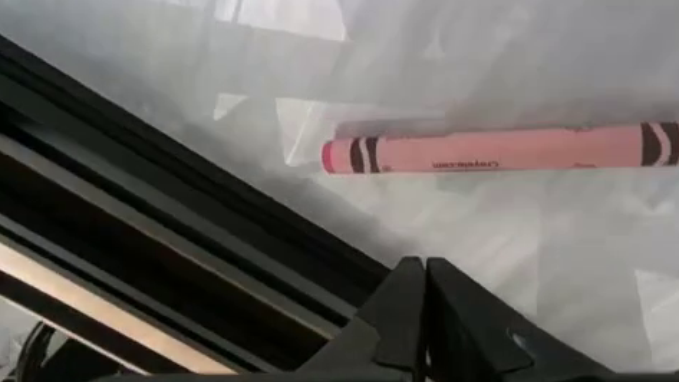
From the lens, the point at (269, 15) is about 12.8 centimeters away.
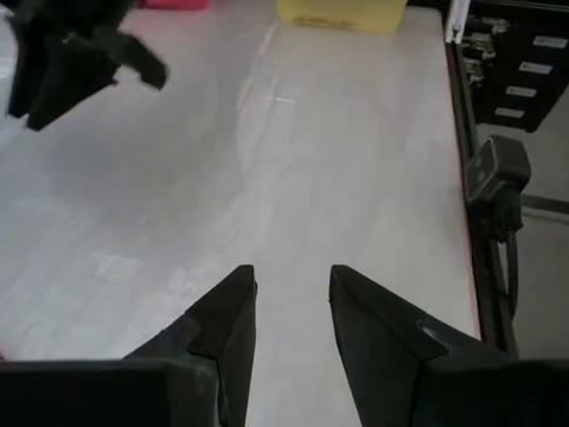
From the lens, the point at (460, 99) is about 43.8 centimeters away.
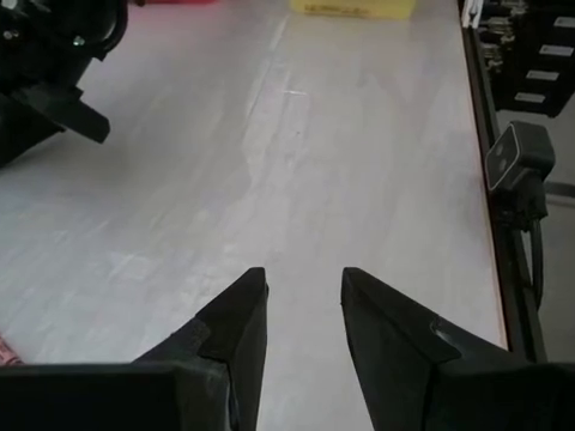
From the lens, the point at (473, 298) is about 26.8 centimeters away.
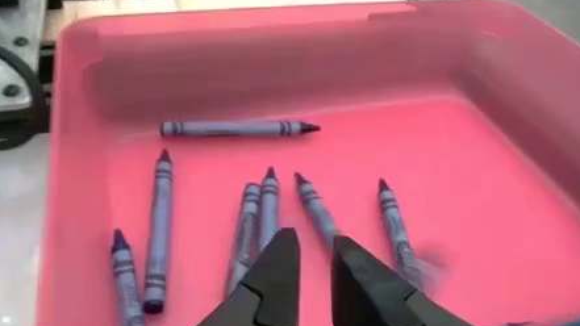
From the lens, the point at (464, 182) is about 23.9 centimeters away.
